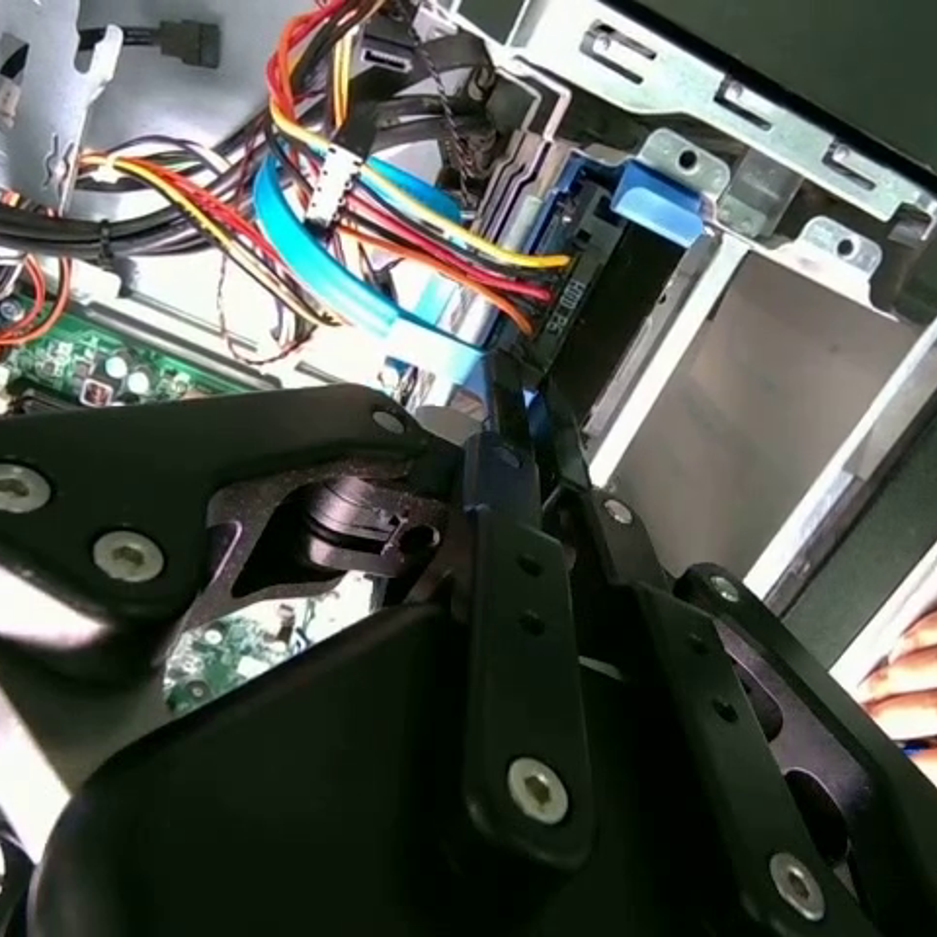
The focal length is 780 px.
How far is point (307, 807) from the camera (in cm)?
6.3
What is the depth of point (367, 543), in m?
0.115
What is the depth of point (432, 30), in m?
0.220
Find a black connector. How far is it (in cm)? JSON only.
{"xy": [190, 40], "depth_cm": 26.5}
